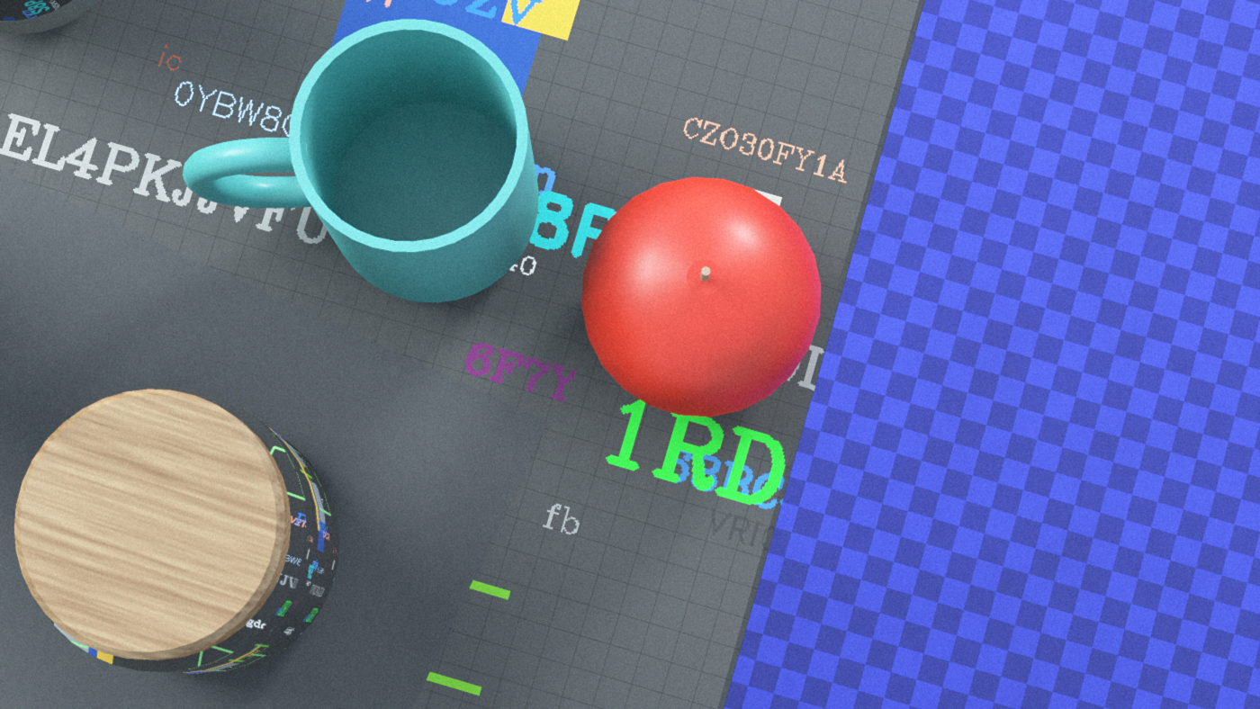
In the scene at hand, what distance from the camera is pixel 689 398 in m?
0.682

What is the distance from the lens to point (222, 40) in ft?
2.451

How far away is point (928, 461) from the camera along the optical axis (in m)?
1.651

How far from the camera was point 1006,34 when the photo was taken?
1.697 metres

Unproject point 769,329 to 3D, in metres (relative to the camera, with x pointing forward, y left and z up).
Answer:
(0.673, -0.040, 0.007)

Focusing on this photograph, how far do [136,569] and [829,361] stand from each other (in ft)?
3.537

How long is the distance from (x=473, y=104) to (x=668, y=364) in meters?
0.117

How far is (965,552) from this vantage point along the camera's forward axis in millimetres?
1642

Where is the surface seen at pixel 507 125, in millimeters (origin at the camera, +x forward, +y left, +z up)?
(720, 38, 71)

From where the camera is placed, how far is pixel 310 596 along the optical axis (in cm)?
68.2

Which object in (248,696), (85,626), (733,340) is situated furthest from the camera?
(248,696)

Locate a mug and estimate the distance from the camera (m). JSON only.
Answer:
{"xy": [399, 160], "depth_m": 0.737}

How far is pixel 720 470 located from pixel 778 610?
36.34 inches

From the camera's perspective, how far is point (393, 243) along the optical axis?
65.1cm

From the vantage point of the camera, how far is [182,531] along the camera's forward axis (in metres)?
0.622

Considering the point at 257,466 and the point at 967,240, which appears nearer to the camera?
the point at 257,466

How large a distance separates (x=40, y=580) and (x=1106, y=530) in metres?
1.140

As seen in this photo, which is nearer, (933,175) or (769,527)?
(769,527)
